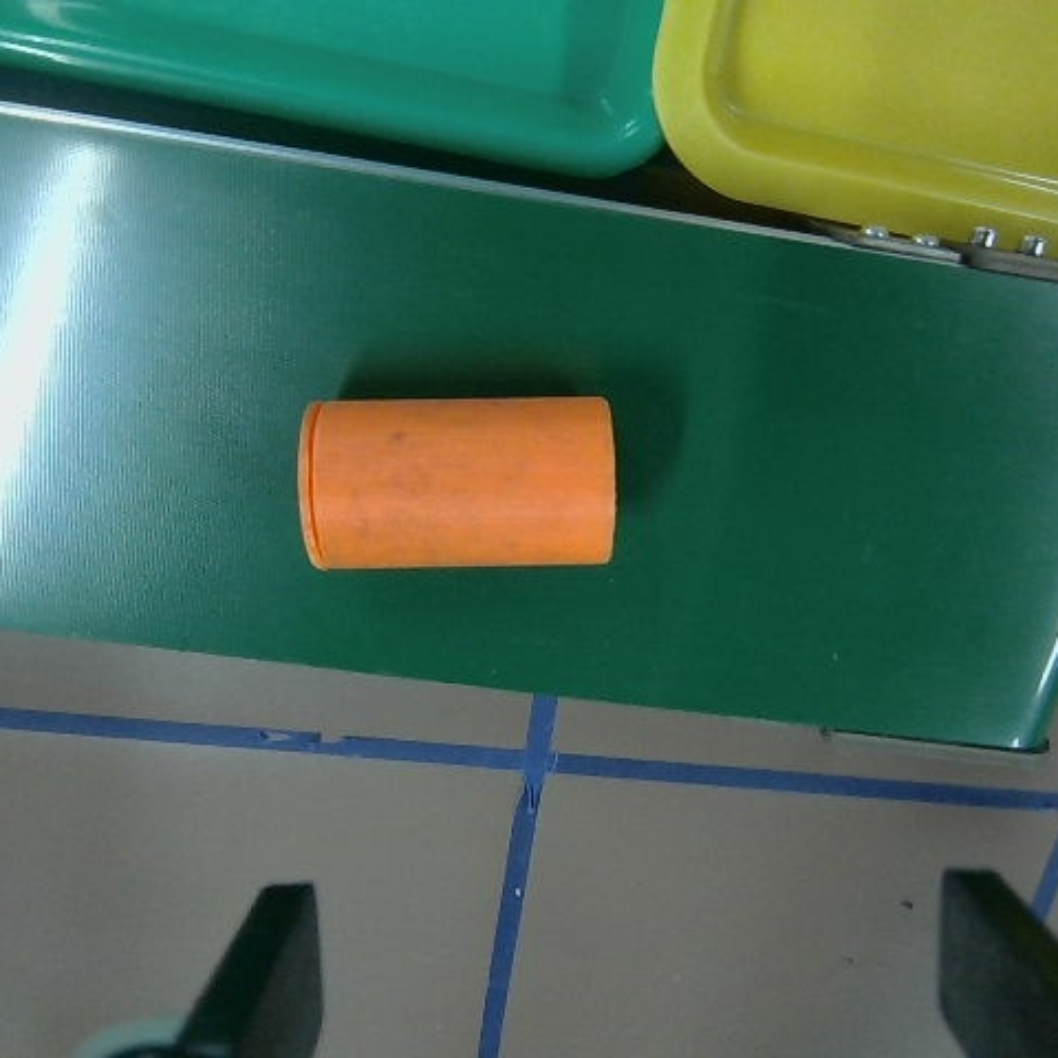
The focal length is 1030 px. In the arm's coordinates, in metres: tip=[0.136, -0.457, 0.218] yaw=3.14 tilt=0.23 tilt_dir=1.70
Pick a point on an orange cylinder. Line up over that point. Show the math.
Orange cylinder: at (406, 483)
Going straight down, the gripper lands at: (568, 551)
Gap right in the picture ≈ -0.043 m
Gap up in the picture ≈ 0.033 m
Picture right, in the arm's axes = (cos(yaw), sin(yaw)) = (cos(3.14), sin(3.14)) = (-1.000, 0.002)
Picture up, in the arm's axes = (-sin(yaw), cos(yaw)) = (-0.002, -1.000)
Move = gap right × picture right + gap up × picture up = -0.043 × (-1.000, 0.002) + 0.033 × (-0.002, -1.000) = (0.043, -0.033) m
Target = tip + move = (0.136, -0.457) + (0.043, -0.033) = (0.179, -0.490) m
Length of the move = √(0.043² + (-0.033)²) = 0.054 m
Already lined up (within 0.02 m)? 0.054 ≥ 0.02, so no
